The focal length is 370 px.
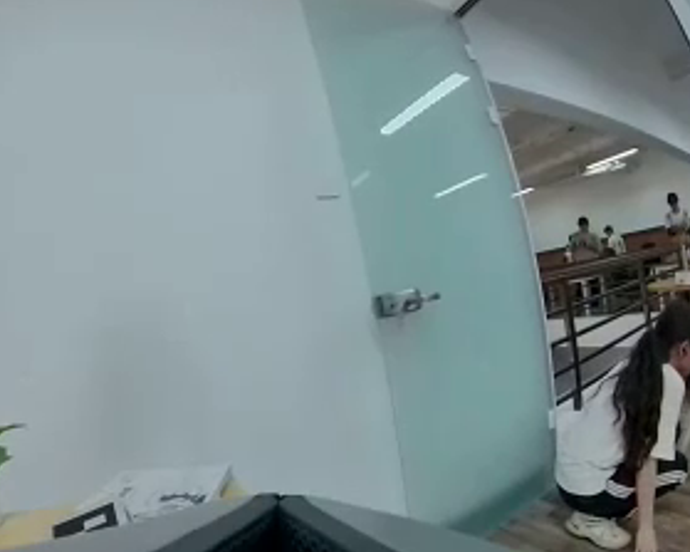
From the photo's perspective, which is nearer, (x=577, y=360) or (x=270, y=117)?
(x=270, y=117)

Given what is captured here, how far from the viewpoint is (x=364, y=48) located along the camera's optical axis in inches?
55.22

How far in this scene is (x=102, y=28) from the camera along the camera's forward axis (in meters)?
1.004

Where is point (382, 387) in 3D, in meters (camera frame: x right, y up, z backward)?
(0.132, -0.378, -1.249)

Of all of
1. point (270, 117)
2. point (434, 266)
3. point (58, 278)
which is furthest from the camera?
point (434, 266)

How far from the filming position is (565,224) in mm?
3960

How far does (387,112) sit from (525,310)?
3.239ft

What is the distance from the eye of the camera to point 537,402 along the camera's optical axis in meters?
1.538

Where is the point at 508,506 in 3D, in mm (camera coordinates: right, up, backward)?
(727, -956, -1388)

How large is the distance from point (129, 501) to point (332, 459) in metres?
0.715

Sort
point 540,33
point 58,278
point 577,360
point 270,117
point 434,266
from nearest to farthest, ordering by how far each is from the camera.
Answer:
point 58,278 → point 270,117 → point 434,266 → point 577,360 → point 540,33

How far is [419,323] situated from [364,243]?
1.084 ft

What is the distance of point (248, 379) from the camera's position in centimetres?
105.2

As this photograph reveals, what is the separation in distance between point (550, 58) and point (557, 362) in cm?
217.5

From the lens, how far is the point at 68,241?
2.895 feet

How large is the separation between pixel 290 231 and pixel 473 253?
73.1 cm

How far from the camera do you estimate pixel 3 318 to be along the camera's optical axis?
30.27 inches

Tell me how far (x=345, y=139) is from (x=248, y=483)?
45.98 inches

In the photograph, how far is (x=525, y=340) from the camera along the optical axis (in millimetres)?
1540

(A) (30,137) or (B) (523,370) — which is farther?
(B) (523,370)

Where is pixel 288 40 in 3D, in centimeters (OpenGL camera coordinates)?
(-19.1, 89.1, -130.5)

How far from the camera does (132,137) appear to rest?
39.61 inches
